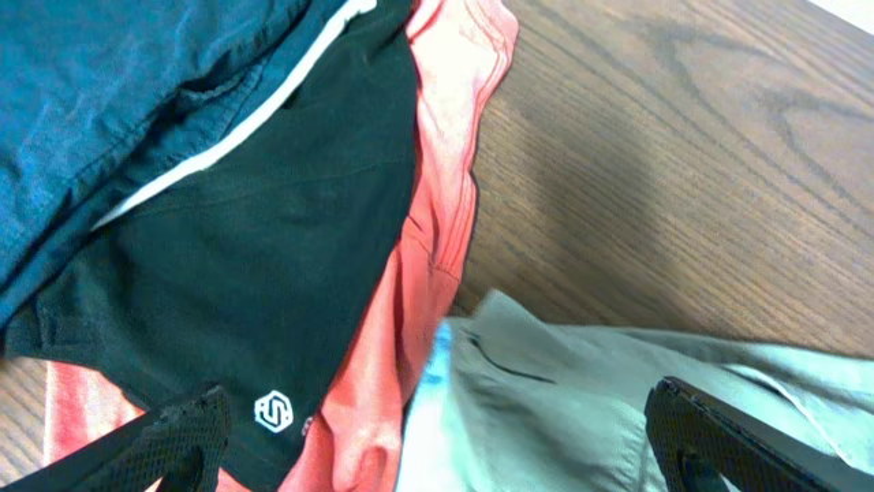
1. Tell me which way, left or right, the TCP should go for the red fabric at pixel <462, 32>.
From what I can see, right.
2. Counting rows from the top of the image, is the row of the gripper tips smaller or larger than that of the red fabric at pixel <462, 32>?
The row number is larger for the gripper tips.
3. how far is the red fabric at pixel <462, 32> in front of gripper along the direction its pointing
0.234 meters forward.
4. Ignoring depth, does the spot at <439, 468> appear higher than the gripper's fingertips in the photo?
No.
